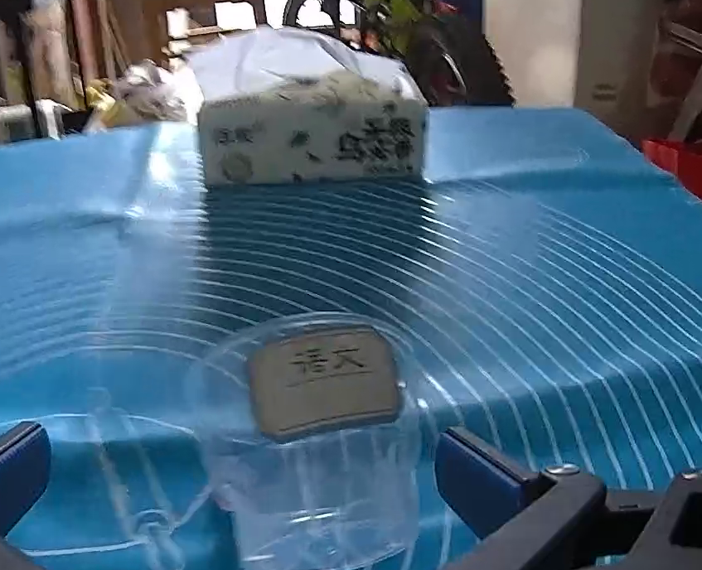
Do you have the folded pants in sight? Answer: no
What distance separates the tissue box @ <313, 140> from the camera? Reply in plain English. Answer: The depth is 0.341 metres.
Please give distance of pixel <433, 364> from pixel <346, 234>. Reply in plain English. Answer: That's roughly 0.103 metres.
